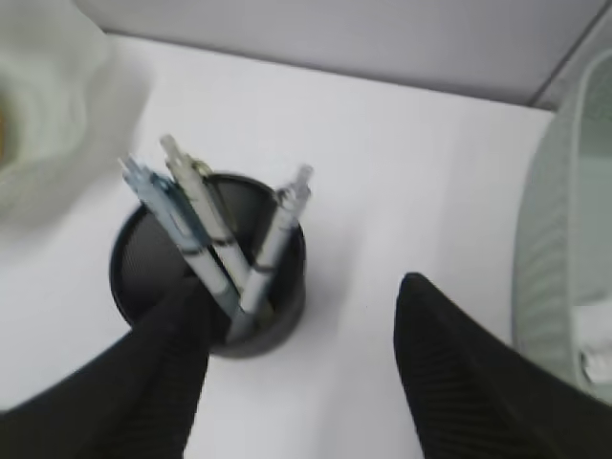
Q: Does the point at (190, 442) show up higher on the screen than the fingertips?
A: no
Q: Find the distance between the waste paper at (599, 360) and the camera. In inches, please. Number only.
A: 10.6
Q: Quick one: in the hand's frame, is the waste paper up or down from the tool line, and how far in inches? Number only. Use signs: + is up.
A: -4.5
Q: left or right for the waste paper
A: right
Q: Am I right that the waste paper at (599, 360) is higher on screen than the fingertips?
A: no
